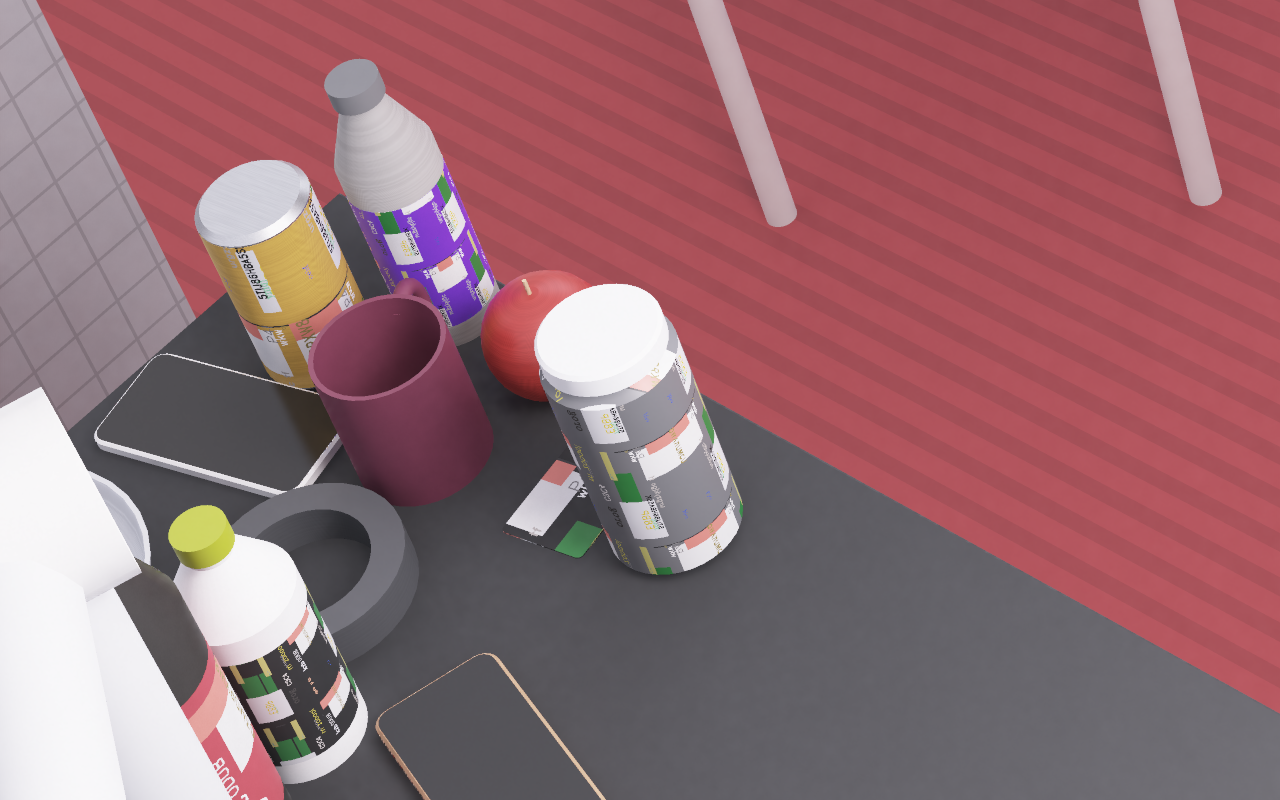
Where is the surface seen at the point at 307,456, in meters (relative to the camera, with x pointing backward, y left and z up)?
(-2.337, 0.181, -0.031)

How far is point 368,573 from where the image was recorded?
224.0 centimetres

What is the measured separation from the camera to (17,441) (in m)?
1.762

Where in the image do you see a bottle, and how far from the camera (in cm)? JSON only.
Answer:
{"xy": [407, 199], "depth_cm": 229.8}

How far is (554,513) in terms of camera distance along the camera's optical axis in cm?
226.6

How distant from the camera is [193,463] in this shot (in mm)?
2358

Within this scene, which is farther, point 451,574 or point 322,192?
point 322,192

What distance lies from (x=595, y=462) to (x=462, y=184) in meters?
1.800

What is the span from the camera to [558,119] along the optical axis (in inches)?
155.80

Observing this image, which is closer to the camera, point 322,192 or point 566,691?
point 566,691

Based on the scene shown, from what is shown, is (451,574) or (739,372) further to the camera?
(739,372)

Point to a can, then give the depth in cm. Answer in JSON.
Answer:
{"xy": [276, 261], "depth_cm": 231.0}

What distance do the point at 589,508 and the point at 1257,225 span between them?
4.838 feet

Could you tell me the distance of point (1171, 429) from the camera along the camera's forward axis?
3.484m

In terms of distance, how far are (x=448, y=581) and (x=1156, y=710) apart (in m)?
0.401

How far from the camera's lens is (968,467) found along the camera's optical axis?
3.518 metres

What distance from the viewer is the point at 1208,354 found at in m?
3.530

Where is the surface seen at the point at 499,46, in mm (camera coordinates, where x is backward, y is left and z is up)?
(-4053, 133, 334)

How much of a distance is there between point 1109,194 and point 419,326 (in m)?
1.491
